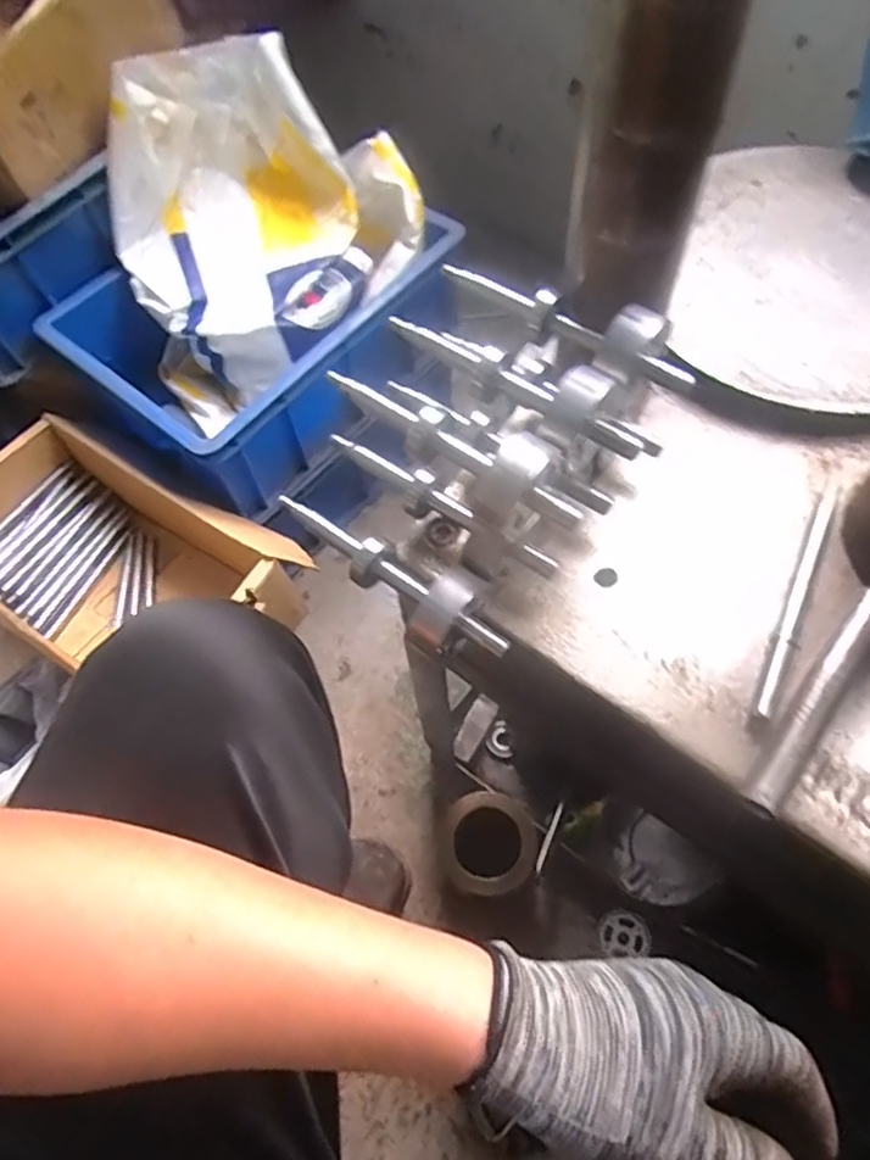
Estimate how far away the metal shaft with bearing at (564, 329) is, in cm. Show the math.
Edge pixels: (446, 269), (694, 381)
Real size ≈ 15.1 cm
Apparent size = √((694 − 446)² + (381 − 269)²) = 272 px
Focal length ≈ 740 px
Distance = focal length × real size / apparent size = 740 × 15.1 / 272 = 41.1 cm
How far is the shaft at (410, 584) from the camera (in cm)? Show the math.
Edge pixels: (280, 496), (508, 652)
Real size ≈ 15.3 cm
Apparent size = √((508 − 280)² + (652 − 496)²) = 276 px
Distance = focal length × real size / apparent size = 740 × 15.3 / 276 = 41.0 cm
